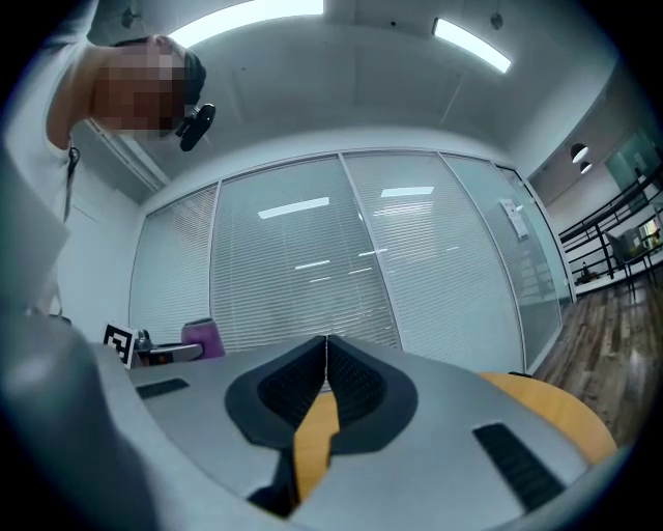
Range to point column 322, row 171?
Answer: approx. 1.182m
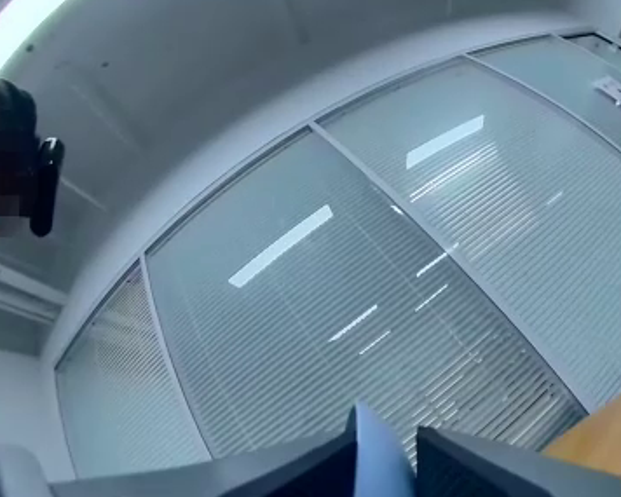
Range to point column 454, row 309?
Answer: approx. 0.717m
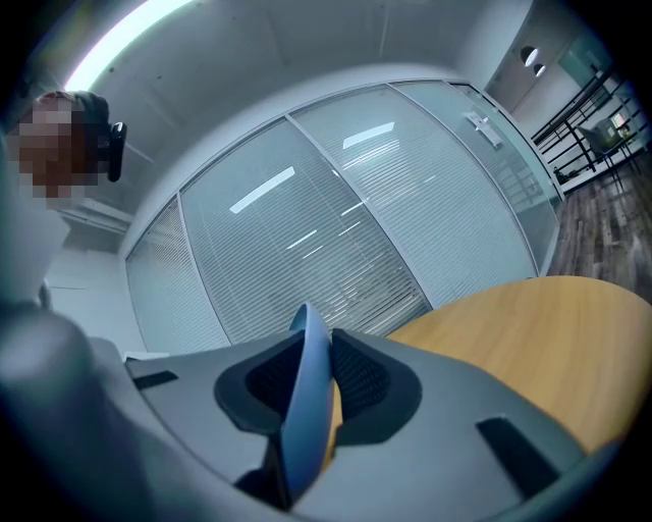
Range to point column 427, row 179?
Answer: approx. 0.824m
